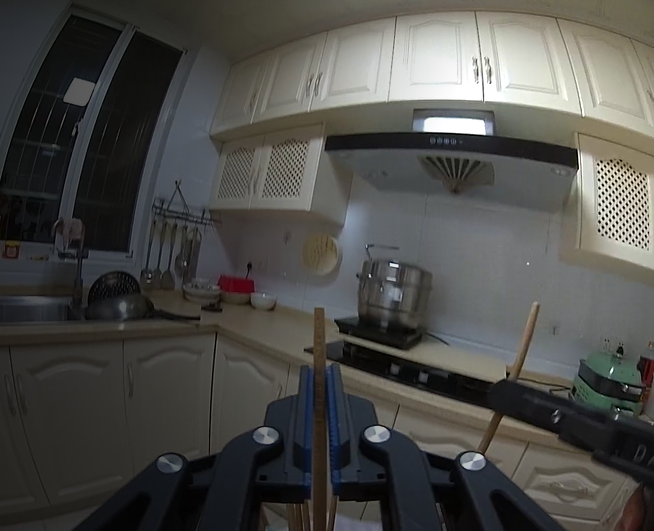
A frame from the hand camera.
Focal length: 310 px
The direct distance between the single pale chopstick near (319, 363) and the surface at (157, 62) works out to 197 cm.
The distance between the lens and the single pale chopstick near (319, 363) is 12 cm.
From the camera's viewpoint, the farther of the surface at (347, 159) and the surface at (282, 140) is the surface at (282, 140).
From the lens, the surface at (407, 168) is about 120 cm away.
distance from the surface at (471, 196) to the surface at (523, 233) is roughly 30 cm
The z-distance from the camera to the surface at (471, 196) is 129 cm.
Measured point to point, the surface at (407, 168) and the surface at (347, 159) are 25 cm apart.
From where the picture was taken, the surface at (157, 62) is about 130 cm away.
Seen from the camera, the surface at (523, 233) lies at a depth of 116 cm.
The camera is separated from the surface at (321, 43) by 127 cm.
